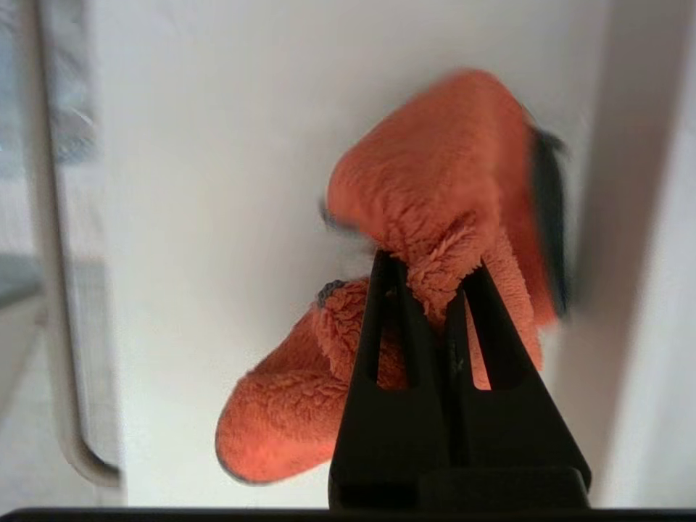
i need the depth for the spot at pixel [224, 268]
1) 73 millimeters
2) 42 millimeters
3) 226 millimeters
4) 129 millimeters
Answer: 3)
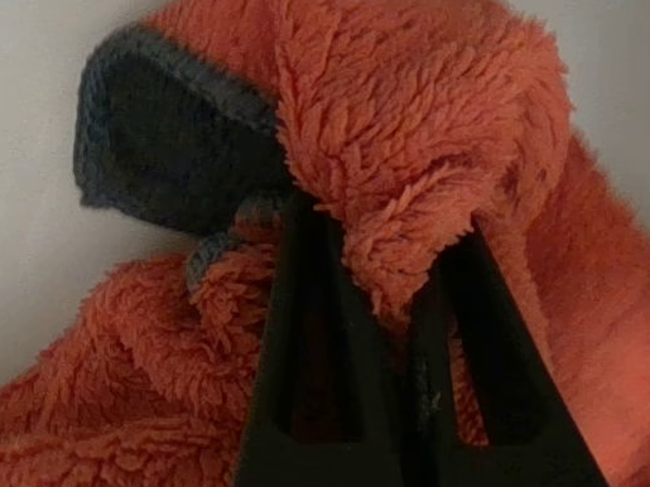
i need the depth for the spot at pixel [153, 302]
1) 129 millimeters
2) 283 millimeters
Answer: 1)
